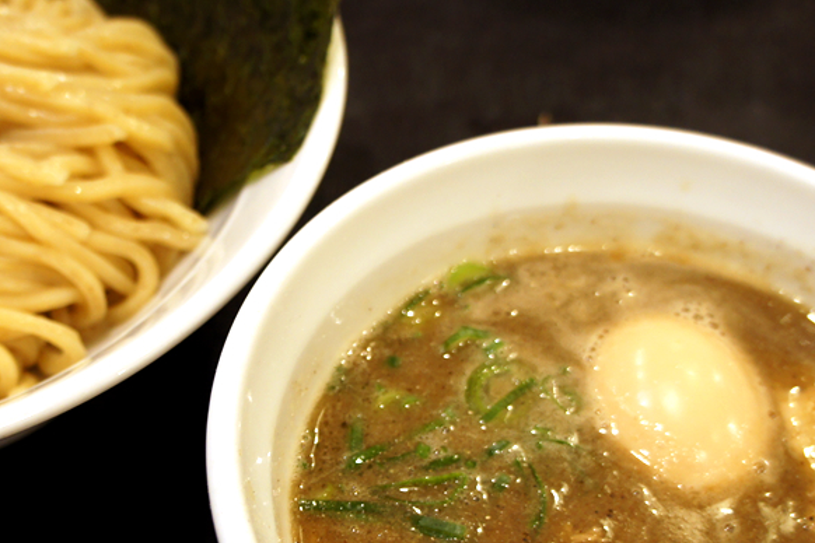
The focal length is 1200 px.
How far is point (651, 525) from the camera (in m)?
0.246
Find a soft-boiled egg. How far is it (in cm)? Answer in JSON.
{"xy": [684, 400], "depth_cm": 26.2}
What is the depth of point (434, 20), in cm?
47.3
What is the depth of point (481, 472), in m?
0.254
